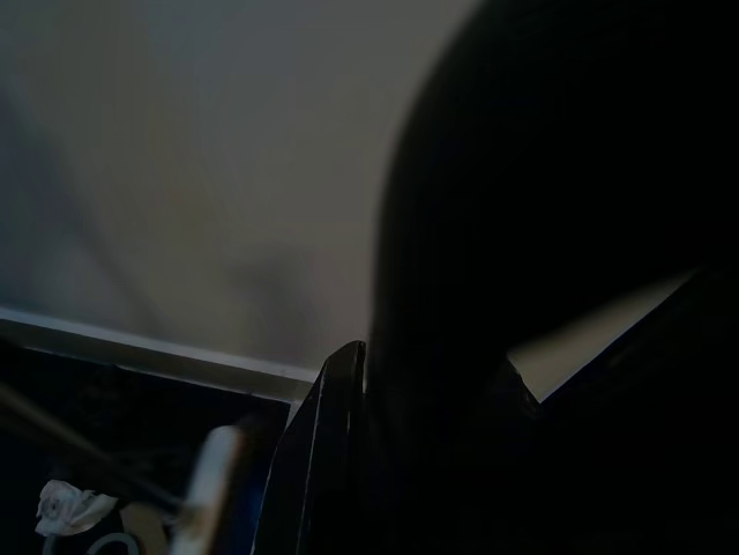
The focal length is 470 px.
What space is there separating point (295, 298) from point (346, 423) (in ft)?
1.476

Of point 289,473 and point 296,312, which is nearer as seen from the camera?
point 289,473

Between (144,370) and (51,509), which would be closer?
(51,509)

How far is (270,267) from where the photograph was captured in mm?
483

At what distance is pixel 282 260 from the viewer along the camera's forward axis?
0.471 meters

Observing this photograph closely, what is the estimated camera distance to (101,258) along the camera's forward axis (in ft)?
1.686

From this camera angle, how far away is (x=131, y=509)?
607 millimetres

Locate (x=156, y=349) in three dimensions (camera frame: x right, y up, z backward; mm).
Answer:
(-299, -109, -660)

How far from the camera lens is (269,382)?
0.687 meters

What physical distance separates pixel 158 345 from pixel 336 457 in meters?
0.660

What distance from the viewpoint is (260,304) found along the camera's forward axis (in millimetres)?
544

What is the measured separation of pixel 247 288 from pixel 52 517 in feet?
1.288

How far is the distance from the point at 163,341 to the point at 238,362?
108mm

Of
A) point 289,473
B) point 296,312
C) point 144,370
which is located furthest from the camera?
point 144,370

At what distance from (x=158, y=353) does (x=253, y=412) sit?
161 millimetres

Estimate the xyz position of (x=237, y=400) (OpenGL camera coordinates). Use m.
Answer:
(-0.198, -0.193, -0.707)

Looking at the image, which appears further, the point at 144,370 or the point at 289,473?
the point at 144,370

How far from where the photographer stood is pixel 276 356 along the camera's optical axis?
0.650 m

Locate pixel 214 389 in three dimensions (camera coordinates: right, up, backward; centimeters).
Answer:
(-23.5, -17.7, -71.3)

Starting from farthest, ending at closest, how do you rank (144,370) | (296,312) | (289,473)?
(144,370) > (296,312) > (289,473)

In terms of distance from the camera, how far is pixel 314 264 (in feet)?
1.521

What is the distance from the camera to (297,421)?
9.2cm

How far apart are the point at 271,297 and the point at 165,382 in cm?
29.9
